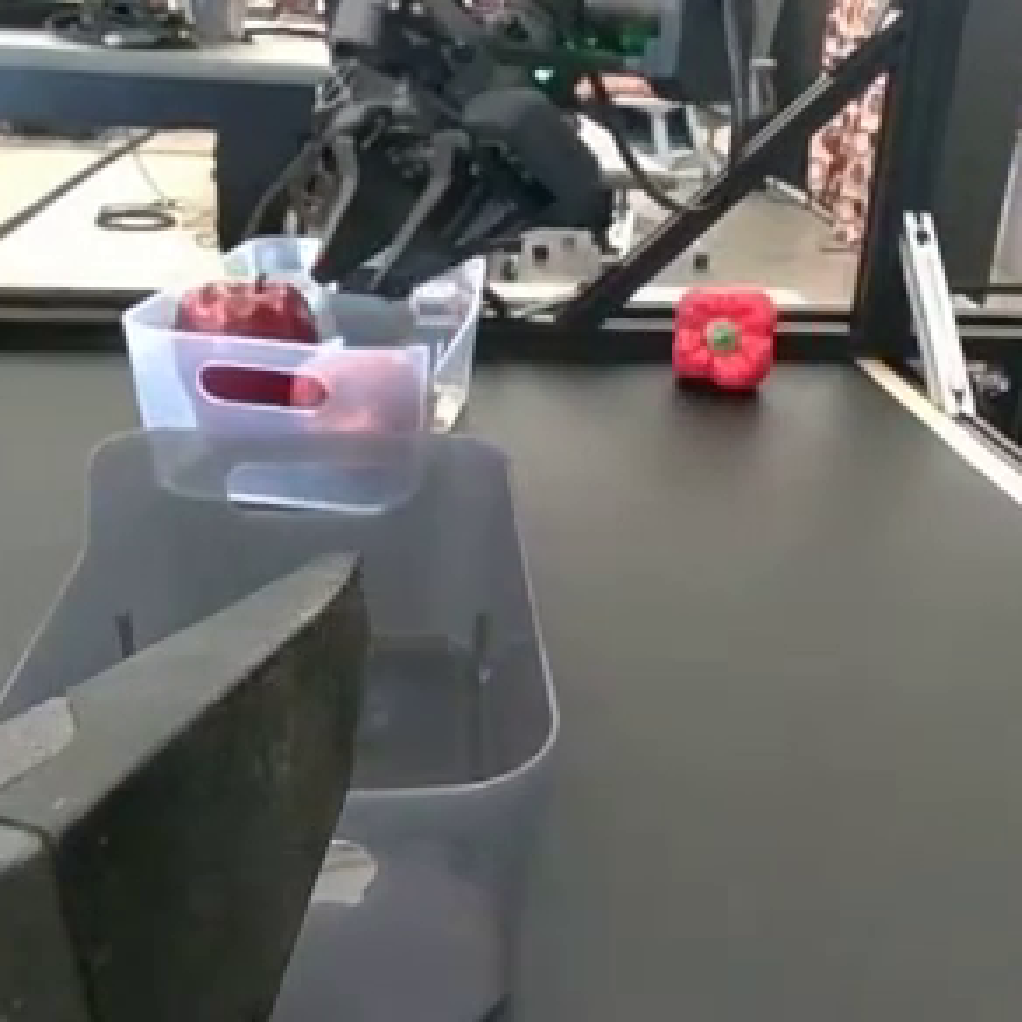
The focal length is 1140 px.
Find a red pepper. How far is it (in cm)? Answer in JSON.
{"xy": [729, 316], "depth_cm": 72.4}
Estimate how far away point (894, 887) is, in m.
0.34
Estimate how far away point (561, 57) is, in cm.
48.2
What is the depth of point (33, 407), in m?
0.61
